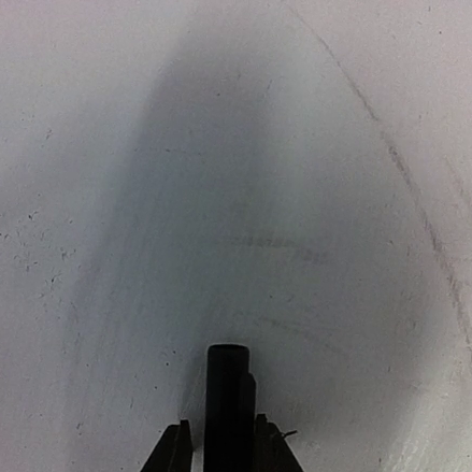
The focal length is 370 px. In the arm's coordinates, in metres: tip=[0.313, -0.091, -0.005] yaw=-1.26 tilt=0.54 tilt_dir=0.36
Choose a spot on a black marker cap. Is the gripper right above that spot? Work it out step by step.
Black marker cap: pixel (228, 409)
Where the gripper would land: (226, 436)
Offset right in the picture ≈ 0.000 m
Offset up in the picture ≈ 0.009 m
Picture right, in the arm's axes = (cos(yaw), sin(yaw)) = (cos(-1.26), sin(-1.26)) = (0.306, -0.952)
Picture up, in the arm's axes = (-sin(yaw), cos(yaw)) = (0.952, 0.306)
Move = offset right × picture right + offset up × picture up = 0.000 × (0.306, -0.952) + 0.009 × (0.952, 0.306) = (0.009, 0.003) m
New position = tip + move = (0.313, -0.091) + (0.009, 0.003) = (0.322, -0.088) m
Distance to move = √(0.009² + 0.003²) = 0.009 m
Lined up (within 0.02 m)? 0.009 < 0.02, so yes
